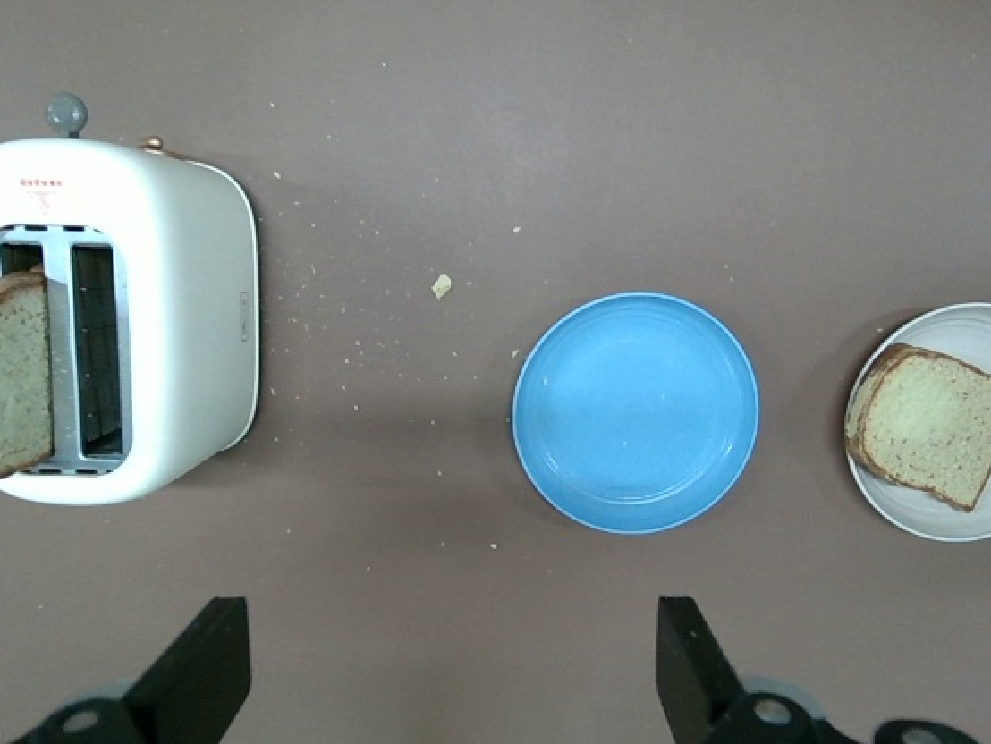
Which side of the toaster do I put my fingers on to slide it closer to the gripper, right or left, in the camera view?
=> left
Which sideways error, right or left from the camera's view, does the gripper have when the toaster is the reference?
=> right
